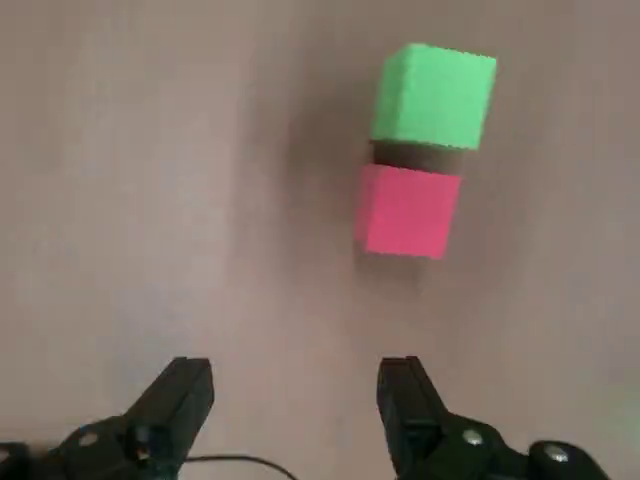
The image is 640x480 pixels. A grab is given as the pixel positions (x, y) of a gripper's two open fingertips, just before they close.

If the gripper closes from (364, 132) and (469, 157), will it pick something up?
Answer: Yes

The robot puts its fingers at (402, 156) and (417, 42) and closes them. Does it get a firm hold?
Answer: Yes

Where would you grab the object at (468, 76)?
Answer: [[401, 155], [460, 49]]

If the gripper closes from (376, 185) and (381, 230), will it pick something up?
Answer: No

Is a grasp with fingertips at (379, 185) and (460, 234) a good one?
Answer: No

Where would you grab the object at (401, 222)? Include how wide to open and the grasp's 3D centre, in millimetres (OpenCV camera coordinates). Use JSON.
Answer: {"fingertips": [[366, 253], [436, 162]], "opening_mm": 90, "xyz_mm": [61, -28, 305]}

